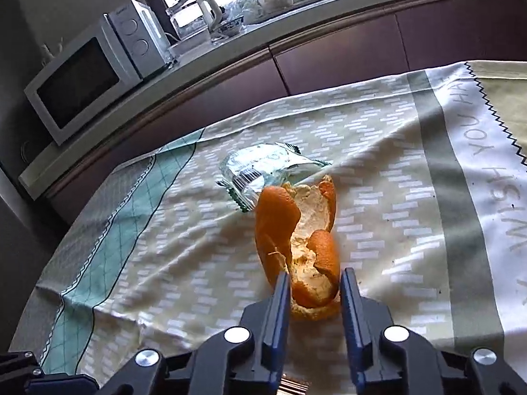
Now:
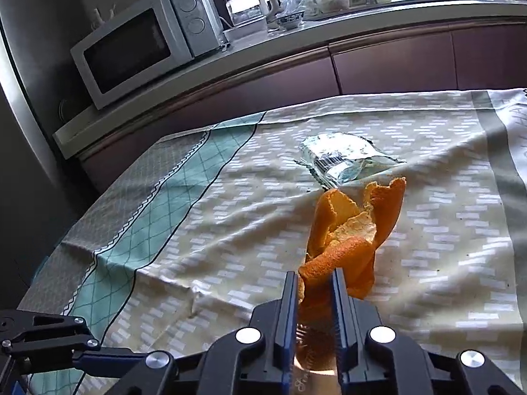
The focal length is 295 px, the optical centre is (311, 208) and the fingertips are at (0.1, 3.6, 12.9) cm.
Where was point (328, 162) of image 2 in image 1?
[244, 179]
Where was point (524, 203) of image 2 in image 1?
[462, 192]
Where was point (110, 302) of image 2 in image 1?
[77, 340]
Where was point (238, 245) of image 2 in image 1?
[175, 273]
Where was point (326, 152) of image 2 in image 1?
[242, 170]
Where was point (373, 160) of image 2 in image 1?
[296, 168]
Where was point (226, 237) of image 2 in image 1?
[164, 266]
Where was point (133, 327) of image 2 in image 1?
[96, 362]
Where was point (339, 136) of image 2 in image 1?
[261, 147]
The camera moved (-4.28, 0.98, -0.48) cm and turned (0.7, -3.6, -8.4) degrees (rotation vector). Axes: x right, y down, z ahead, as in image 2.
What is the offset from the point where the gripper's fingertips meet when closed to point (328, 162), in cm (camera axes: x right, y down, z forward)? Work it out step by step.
Same point in image 1: (244, 179)
Lens distortion: small
Corrected for the turn = (244, 179) rotated by (-0.7, 3.6, 8.4) degrees = (268, 175)
Shift in x = 268 - 328 = -60 px
Pixels from centre = 268 - 311 = -43 px
Depth = (focal length · move right - pixels from centre · move ahead) / shift = (295 · (-4.28) - (-43) · (-0.48)) / (-60) = (-1262.6 - 20.64) / (-60) = -1283.24 / (-60) = 21.4 cm
Right of the camera = (x - centre x) · depth / focal length = (328 - 311) · 21.4 / 295 = 1.2 cm
Down from the camera = (y - centre y) · depth / focal length = (162 - 208) · 21.4 / 295 = -3.3 cm
Offset = (right, down, depth) - fingertips = (1.2, -3.3, 21.4) - (0.1, 3.6, 12.9) = (1.1, -6.9, 8.5) cm
Would the fingertips close on that exact spot? no
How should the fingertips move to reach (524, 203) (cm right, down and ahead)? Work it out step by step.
Same point in image 1: (462, 192)
Lens distortion: too large to triangulate
Depth by eye ≈ 16.5 cm
Right of the camera ≈ 14.7 cm
Down from the camera ≈ -0.3 cm
Offset = (right, down, depth) - fingertips = (14.7, -0.3, 16.5) - (0.1, 3.6, 12.9) = (14.6, -3.9, 3.6) cm
Would the fingertips close on that exact spot? no
